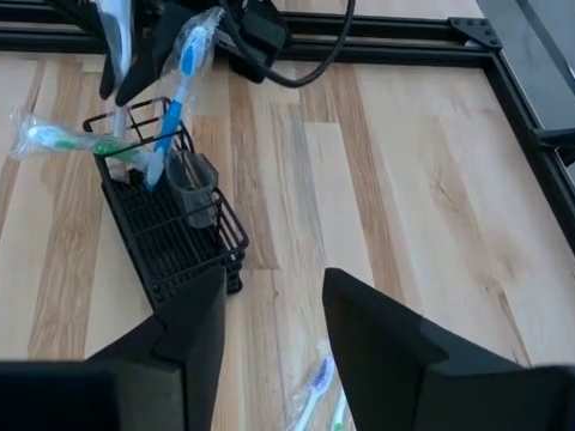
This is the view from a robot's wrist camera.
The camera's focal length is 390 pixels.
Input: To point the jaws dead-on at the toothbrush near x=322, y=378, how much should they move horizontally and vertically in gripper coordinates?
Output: 0.060m to the right; 0.187m down
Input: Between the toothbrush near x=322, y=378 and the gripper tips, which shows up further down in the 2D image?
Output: the toothbrush near x=322, y=378
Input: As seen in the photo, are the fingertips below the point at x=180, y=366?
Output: no
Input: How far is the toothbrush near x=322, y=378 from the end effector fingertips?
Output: 0.254m
